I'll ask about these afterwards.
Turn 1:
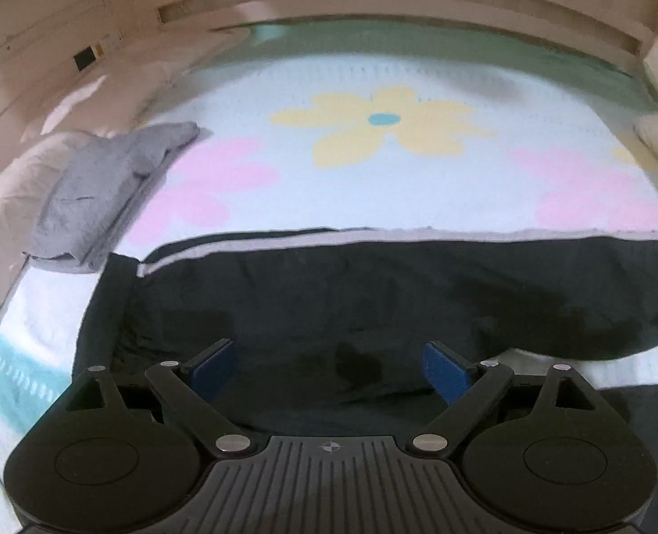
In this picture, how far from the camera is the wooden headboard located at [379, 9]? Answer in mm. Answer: ~697mm
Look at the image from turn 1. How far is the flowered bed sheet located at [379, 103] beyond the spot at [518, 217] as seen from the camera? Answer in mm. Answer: ~159mm
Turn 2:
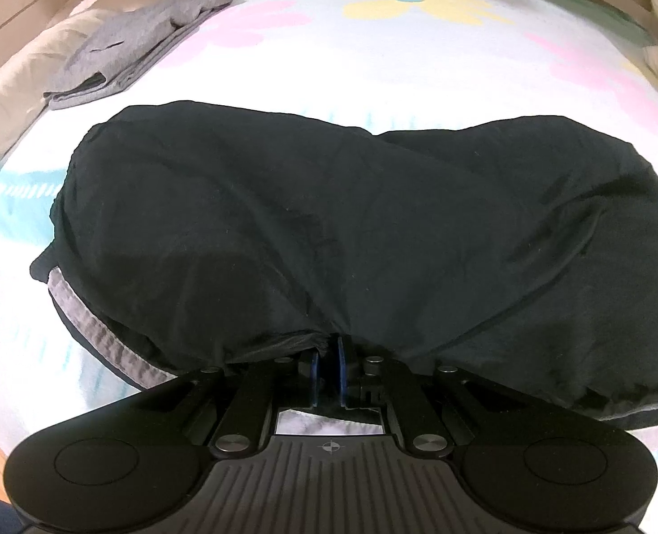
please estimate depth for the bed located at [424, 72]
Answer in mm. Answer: ~274mm
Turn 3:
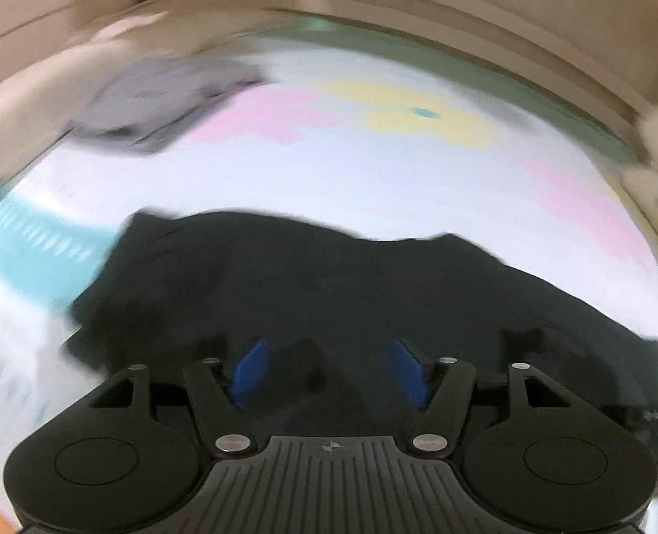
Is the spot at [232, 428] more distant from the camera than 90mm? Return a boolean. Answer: False
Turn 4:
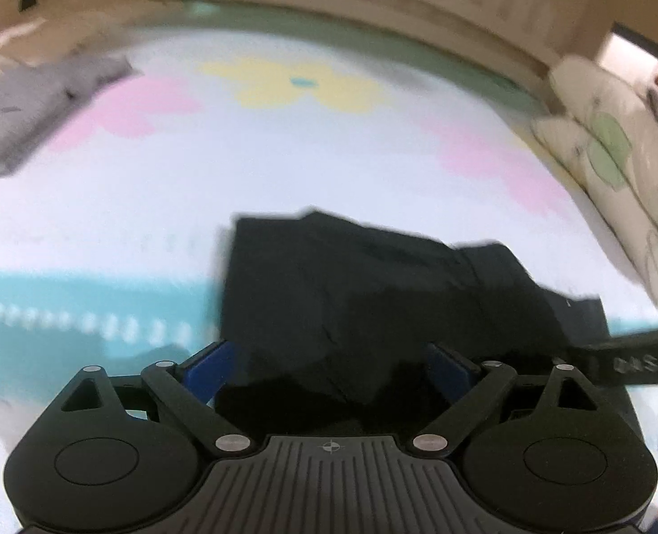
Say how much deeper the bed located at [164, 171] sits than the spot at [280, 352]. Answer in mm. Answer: ~94mm
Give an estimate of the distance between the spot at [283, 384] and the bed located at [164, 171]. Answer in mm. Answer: ~224mm
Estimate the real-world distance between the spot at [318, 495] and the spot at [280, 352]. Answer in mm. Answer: ~133mm
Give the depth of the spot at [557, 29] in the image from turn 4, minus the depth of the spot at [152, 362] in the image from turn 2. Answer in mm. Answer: 672mm
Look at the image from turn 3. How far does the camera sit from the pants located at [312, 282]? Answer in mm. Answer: ~244mm
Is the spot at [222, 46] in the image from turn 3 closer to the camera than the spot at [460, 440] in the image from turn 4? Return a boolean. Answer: False
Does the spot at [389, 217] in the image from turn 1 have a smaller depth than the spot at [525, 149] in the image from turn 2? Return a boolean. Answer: False
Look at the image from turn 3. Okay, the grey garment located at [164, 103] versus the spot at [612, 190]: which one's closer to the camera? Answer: The grey garment located at [164, 103]
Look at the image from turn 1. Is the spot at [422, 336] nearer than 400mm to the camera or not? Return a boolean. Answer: True
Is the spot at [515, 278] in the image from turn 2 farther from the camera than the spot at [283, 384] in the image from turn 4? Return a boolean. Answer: False
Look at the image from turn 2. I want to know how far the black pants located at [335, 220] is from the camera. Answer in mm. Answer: ~148mm
